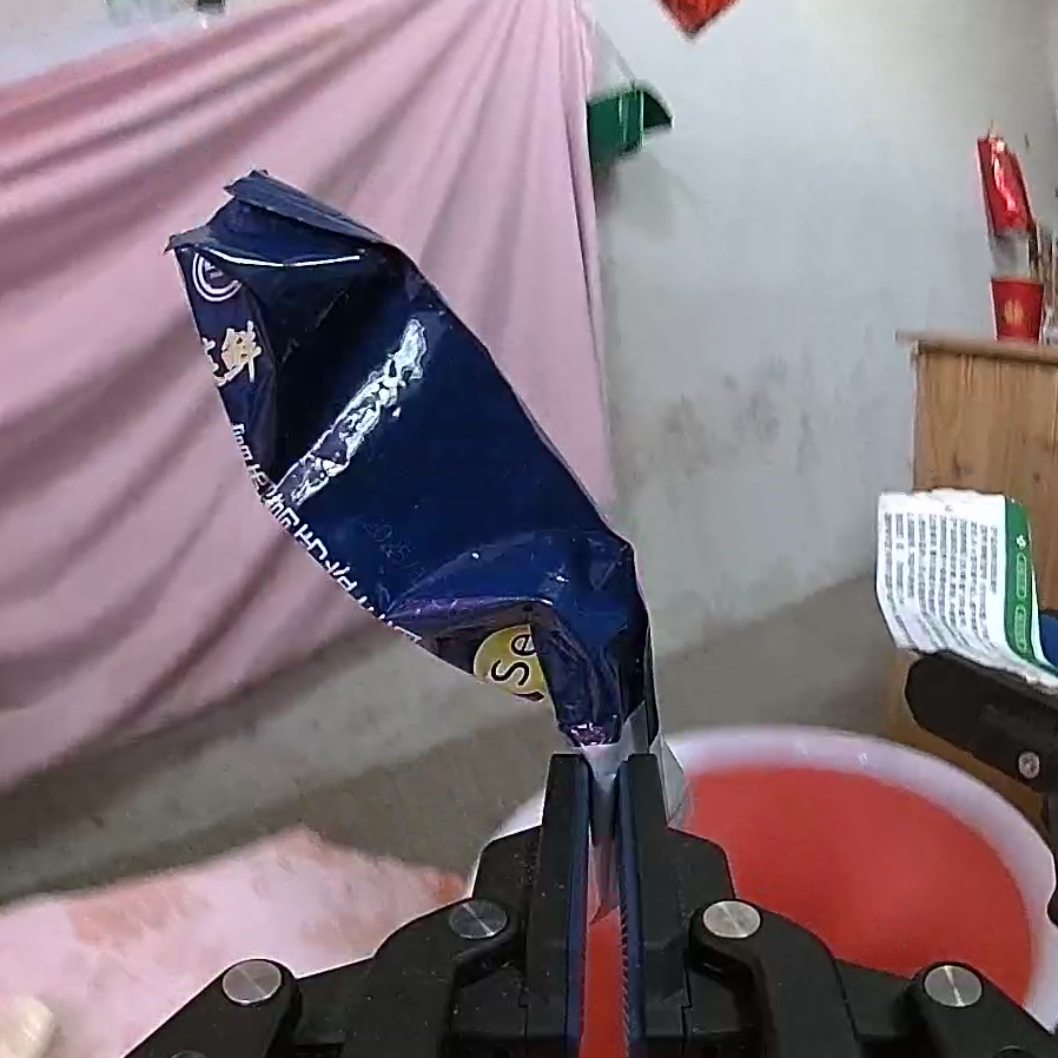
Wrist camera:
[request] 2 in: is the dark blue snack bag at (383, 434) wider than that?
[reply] No.
